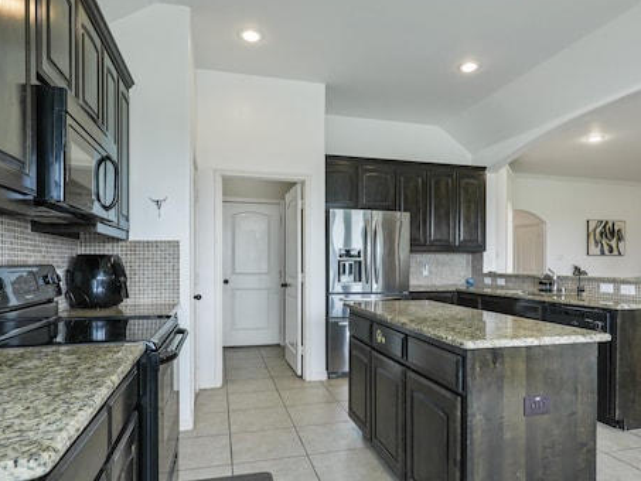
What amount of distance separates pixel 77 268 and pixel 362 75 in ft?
10.1

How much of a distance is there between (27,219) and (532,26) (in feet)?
11.9

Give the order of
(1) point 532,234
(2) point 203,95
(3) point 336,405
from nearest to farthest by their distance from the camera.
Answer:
1. (3) point 336,405
2. (2) point 203,95
3. (1) point 532,234

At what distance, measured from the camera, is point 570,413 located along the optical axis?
171cm

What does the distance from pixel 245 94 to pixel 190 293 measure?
2171mm

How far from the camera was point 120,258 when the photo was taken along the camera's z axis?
3057mm

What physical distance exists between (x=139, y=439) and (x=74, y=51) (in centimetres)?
151

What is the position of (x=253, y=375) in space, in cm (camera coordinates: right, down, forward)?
(-69, 143, 452)

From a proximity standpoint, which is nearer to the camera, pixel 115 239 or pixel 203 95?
pixel 115 239

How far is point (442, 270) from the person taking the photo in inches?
223

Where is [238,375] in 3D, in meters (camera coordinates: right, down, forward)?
(-0.86, 1.43, 4.53)

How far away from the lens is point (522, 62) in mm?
3945

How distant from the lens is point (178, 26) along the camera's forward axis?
129 inches

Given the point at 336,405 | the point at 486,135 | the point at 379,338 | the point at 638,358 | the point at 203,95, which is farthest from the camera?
the point at 486,135

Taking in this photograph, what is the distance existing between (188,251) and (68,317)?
1083 millimetres

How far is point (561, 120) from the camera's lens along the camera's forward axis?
14.1ft

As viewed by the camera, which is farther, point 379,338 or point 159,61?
point 159,61

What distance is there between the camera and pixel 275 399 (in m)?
3.71

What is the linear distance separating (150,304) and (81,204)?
130 centimetres

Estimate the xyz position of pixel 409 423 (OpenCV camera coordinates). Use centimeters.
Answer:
(44, 89, 202)

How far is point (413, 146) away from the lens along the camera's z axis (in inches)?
223

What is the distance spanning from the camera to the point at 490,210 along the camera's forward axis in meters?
5.62

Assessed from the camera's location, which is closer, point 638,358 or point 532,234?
point 638,358
